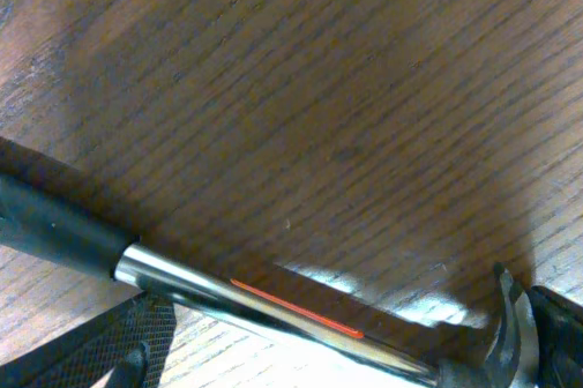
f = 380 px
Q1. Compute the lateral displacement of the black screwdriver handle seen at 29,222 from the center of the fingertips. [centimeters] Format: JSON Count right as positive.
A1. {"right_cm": -7.1}

